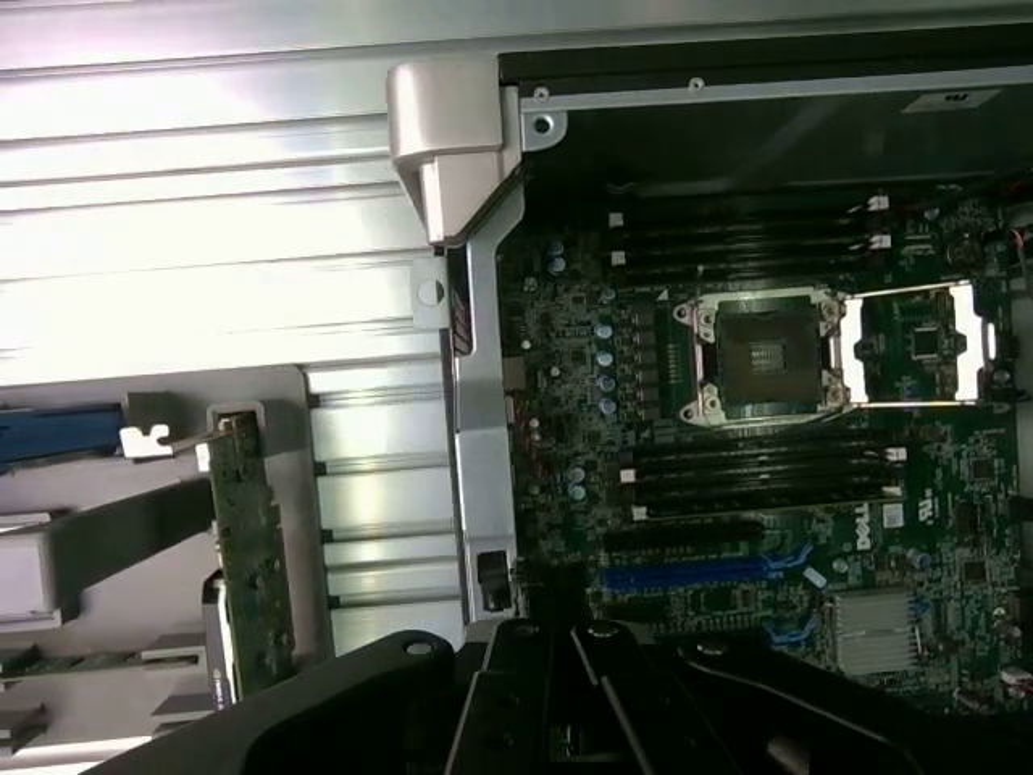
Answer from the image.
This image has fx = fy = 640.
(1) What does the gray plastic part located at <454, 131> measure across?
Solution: about 4.1 cm
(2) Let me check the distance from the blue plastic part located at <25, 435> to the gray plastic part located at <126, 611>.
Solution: about 15.4 cm
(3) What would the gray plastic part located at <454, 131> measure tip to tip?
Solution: about 5.8 cm
